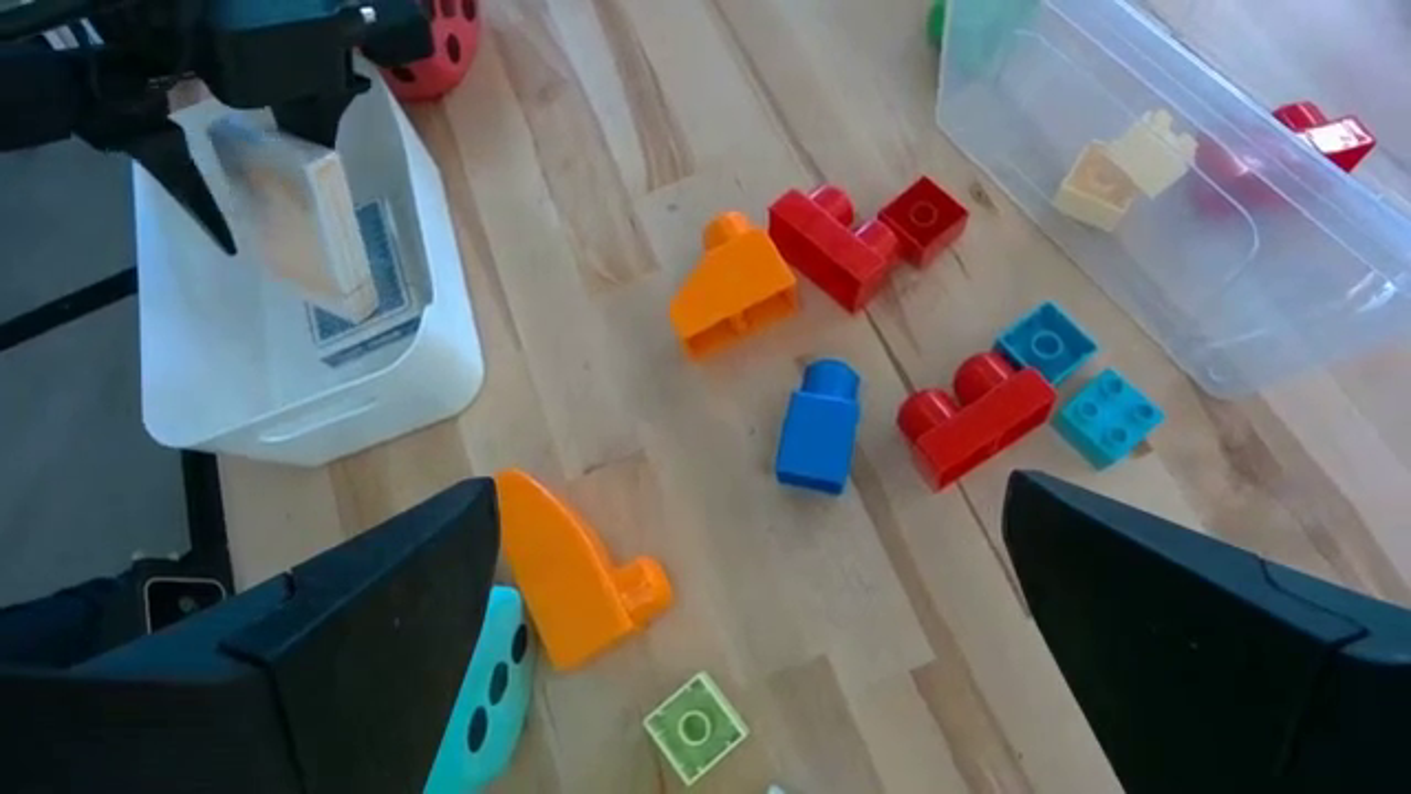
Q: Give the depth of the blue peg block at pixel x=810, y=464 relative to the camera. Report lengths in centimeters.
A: 31.9 centimeters
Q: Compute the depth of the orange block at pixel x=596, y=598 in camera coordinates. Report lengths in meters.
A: 0.315 meters
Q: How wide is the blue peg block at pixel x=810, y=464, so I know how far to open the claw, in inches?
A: 1.2 inches
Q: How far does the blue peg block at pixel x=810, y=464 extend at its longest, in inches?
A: 2.4 inches
